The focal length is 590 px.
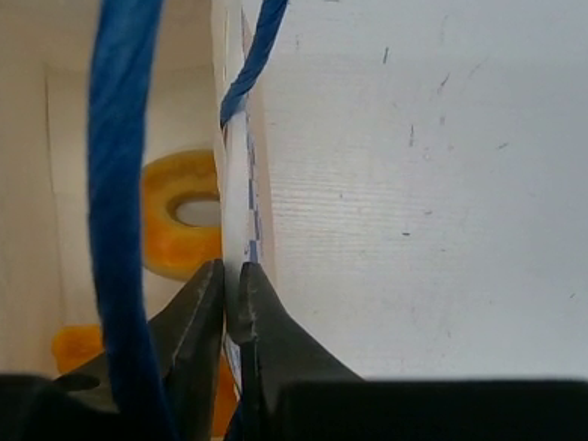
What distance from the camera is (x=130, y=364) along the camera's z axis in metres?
0.061

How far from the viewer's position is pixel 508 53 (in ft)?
1.386

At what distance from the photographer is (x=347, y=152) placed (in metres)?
0.414

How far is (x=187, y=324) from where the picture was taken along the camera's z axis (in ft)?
0.341

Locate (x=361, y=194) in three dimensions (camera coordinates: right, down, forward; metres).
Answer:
(0.046, -0.018, 0.412)

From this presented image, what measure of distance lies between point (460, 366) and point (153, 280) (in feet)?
0.705

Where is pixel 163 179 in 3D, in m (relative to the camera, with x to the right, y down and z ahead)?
(-0.083, -0.026, 0.372)

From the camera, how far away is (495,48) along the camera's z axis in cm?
42.2

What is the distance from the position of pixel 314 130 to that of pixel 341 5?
0.304ft

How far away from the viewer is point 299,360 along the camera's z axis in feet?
0.283

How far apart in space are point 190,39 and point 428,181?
0.611 feet

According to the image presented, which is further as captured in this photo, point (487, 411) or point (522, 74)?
point (522, 74)

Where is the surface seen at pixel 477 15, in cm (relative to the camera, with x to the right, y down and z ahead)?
(12.9, -14.5, 42.3)

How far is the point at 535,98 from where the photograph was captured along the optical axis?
16.59 inches

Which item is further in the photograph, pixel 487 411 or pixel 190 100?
pixel 190 100

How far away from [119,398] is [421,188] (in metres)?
0.366

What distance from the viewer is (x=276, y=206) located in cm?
40.9

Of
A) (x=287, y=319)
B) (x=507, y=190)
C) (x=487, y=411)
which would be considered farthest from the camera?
(x=507, y=190)

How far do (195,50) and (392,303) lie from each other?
0.213m

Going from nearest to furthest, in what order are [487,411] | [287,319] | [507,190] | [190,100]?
[487,411] < [287,319] < [190,100] < [507,190]

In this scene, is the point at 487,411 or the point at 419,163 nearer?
the point at 487,411

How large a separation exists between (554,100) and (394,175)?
0.409 feet

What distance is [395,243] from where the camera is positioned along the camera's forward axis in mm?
411
